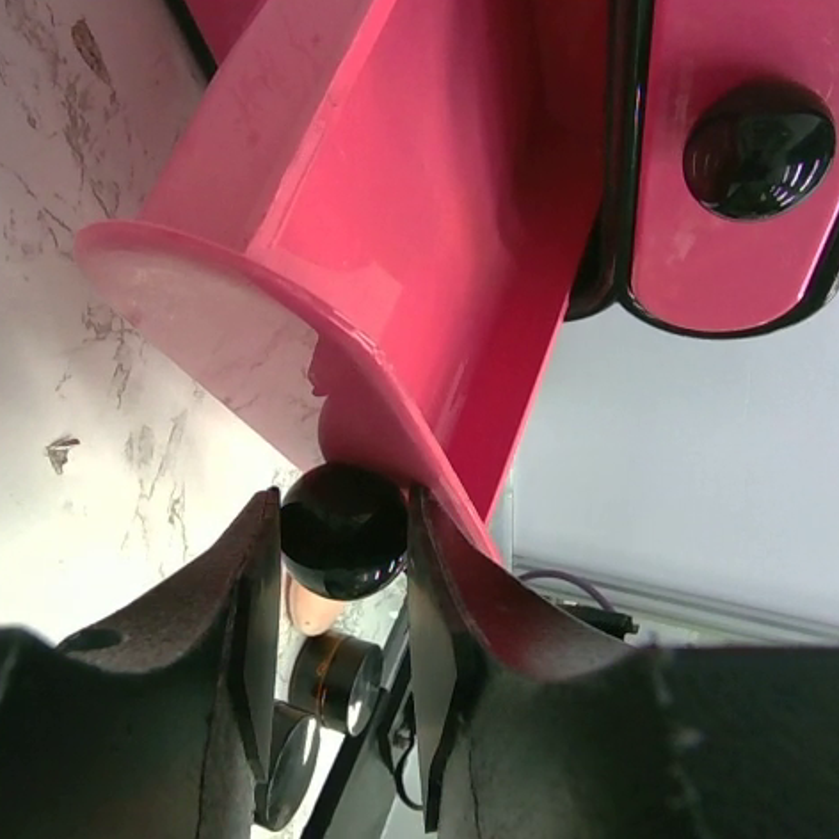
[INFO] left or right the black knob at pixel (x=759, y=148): right
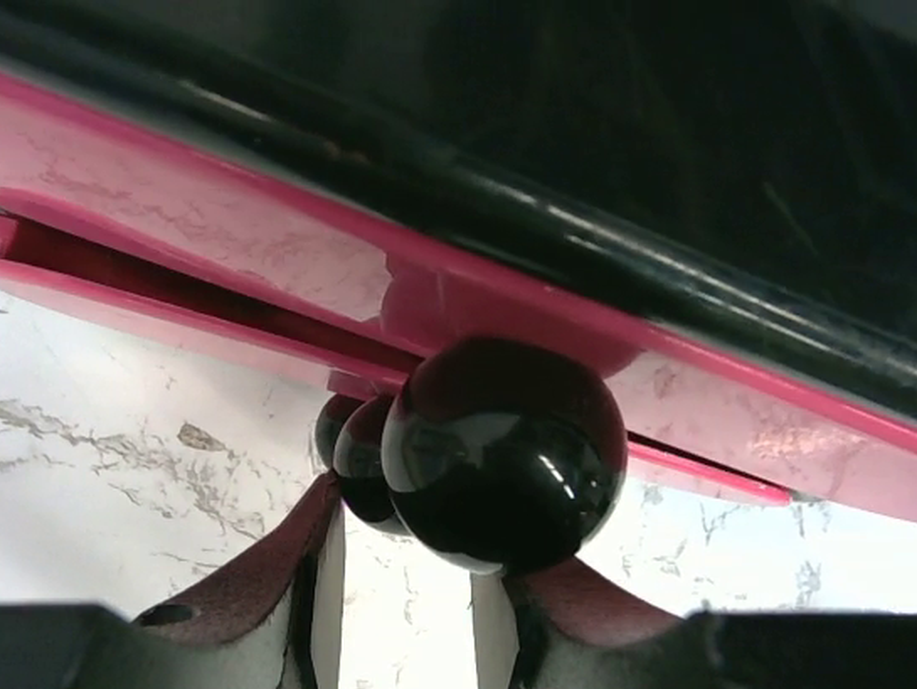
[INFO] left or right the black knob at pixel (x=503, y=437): right
